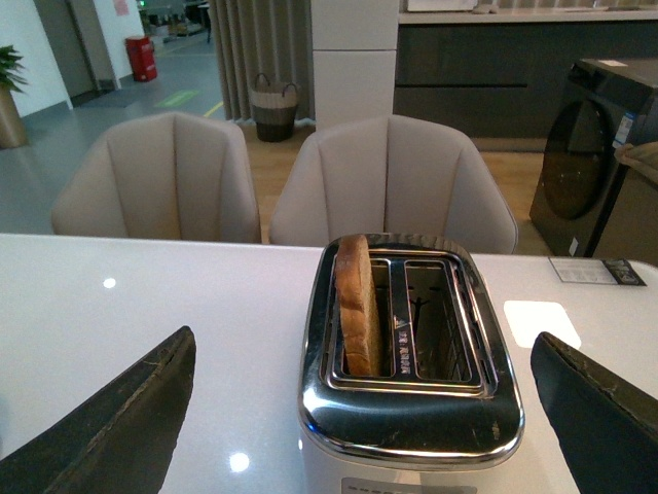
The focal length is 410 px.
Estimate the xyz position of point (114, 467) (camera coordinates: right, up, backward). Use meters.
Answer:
(-0.036, -0.037, -0.068)

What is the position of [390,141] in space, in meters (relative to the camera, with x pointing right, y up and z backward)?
(0.131, 0.235, -0.876)

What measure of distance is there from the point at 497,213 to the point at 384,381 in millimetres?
642

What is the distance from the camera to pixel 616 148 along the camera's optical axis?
5.274 feet

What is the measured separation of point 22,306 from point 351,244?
600 mm

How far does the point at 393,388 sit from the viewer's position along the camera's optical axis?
275 mm

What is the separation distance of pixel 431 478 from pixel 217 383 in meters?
0.340

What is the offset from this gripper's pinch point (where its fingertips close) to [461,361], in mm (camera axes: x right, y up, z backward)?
(96, -64, -219)

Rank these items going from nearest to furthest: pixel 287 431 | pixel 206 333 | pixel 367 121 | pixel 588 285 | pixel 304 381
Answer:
pixel 304 381
pixel 287 431
pixel 206 333
pixel 588 285
pixel 367 121

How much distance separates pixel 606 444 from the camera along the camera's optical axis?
7.7cm

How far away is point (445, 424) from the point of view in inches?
9.92

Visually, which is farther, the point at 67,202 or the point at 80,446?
the point at 67,202

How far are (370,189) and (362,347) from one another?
2.026 ft

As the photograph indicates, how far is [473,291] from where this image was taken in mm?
361

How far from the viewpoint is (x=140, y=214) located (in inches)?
38.86

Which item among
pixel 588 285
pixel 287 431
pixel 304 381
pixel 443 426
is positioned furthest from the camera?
pixel 588 285

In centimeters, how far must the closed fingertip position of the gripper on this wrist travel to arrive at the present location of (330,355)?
20.6

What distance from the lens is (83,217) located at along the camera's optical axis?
2.982ft

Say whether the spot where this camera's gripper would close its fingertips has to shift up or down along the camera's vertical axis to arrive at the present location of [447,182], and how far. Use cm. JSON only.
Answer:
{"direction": "up", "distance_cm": 16.9}

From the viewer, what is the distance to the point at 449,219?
886mm

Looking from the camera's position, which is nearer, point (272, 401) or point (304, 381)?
point (304, 381)

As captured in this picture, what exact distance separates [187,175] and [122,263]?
0.300m

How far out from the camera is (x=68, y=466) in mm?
59

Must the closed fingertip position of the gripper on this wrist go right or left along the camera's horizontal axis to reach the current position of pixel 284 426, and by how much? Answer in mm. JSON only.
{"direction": "left", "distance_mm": 59}

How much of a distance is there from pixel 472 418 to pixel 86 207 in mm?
936

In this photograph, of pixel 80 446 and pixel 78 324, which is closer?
pixel 80 446

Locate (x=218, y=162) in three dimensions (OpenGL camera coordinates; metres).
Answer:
(-0.249, 0.202, -0.923)
